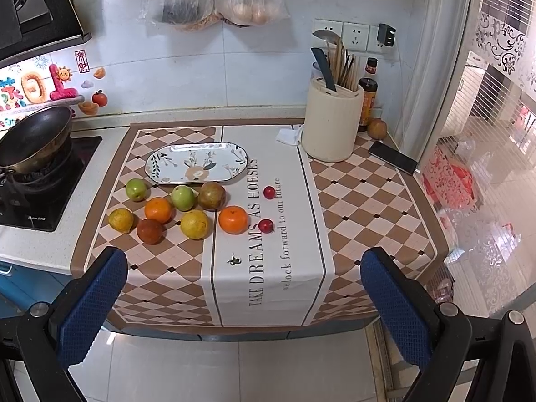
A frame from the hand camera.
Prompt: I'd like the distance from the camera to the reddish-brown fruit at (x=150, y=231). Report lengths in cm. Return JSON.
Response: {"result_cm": 56.8}

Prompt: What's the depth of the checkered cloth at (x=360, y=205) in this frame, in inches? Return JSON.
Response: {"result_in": 25.6}

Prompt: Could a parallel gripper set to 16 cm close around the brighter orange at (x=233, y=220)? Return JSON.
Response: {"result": true}

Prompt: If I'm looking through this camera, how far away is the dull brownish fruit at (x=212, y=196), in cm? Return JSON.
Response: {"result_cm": 62.7}

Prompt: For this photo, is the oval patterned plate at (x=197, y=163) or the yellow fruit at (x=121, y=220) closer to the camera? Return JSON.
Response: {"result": "yellow fruit"}

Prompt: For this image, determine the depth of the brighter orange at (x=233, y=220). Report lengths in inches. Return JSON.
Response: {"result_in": 23.2}

